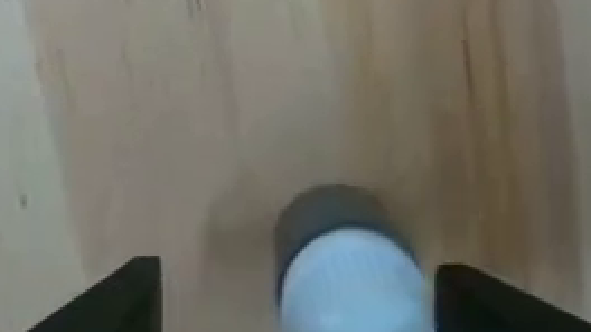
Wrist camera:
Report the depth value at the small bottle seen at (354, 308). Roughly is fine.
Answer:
0.09 metres
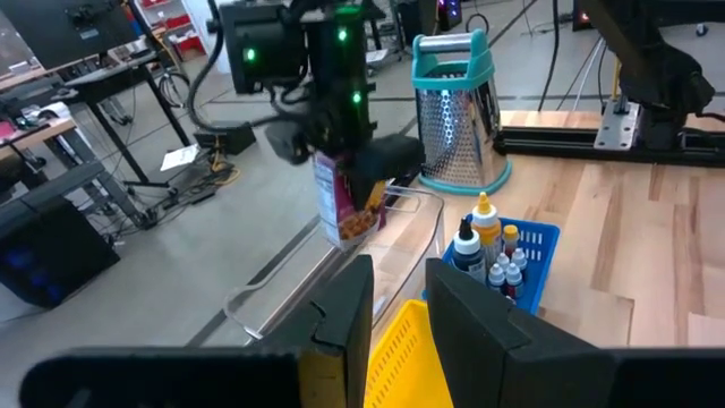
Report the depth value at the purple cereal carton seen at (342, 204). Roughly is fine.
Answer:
0.41 metres
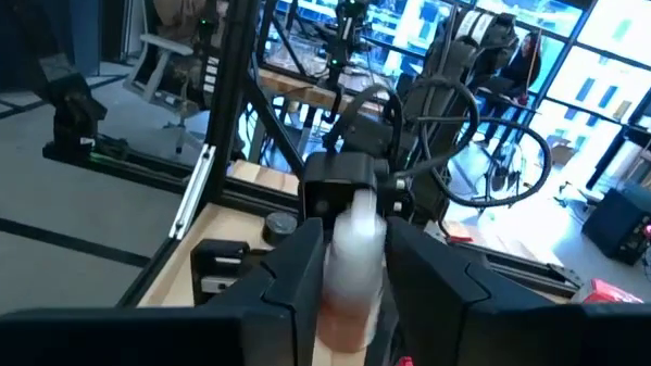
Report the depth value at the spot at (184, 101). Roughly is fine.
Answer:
1.65 metres
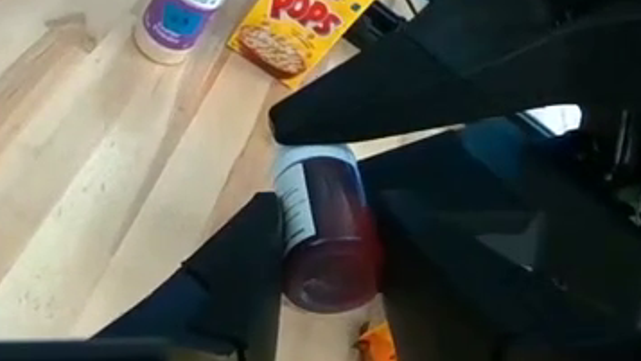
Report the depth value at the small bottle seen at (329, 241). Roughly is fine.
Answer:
0.09 metres
